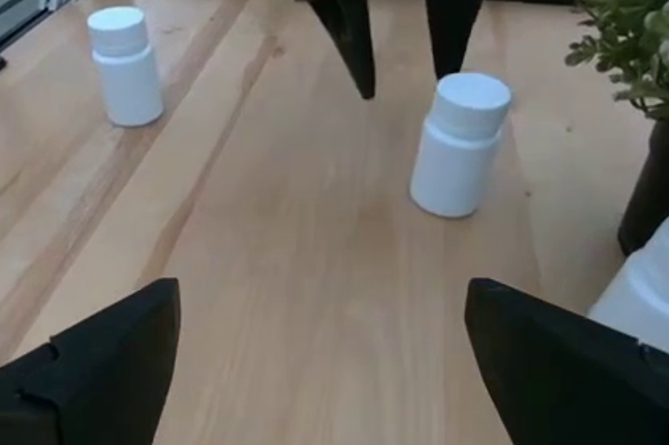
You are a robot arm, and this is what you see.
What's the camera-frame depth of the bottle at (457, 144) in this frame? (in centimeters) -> 25.8 cm
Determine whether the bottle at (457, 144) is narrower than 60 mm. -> yep
